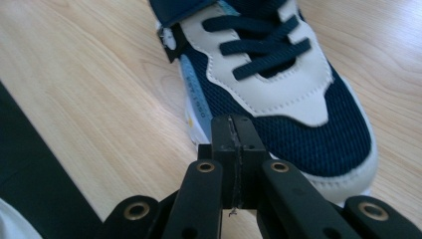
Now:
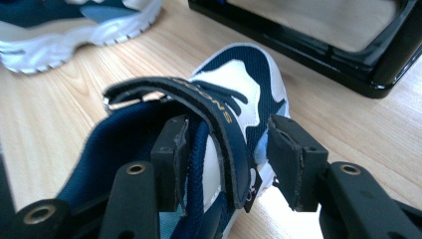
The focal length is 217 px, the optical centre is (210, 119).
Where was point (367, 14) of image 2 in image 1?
out of view
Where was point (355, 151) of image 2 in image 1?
[317, 24]
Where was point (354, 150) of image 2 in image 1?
[316, 24]
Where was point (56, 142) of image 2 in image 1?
[43, 45]
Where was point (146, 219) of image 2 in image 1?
on the gripper
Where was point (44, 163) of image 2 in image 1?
[34, 62]
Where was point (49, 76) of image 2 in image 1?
out of view
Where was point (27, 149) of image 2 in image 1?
[13, 53]
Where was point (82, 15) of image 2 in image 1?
out of view
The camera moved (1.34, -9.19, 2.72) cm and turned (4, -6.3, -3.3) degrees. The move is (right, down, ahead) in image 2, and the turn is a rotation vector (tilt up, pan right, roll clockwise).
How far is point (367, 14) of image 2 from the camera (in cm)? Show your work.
Same point in image 1: out of view, so can't triangulate
Depth: about 24.5 cm
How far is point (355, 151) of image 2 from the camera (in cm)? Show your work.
Same point in image 1: (317, 24)
Lens distortion: small
With the camera's turn undone = (317, 24) rotated by (-4, 6.3, 3.3) degrees = (350, 43)
Disparity in y = 43 - 151 = -108 px
Pixels from centre = 43 - 119 = -76 px
Depth = (focal length * move down - pixels from centre * move ahead) / disparity = (217 * (-9.19) - (-76) * 2.72) / (-108) = (-1994.23 - (-206.72)) / (-108) = -1787.51 / (-108) = 16.6 cm
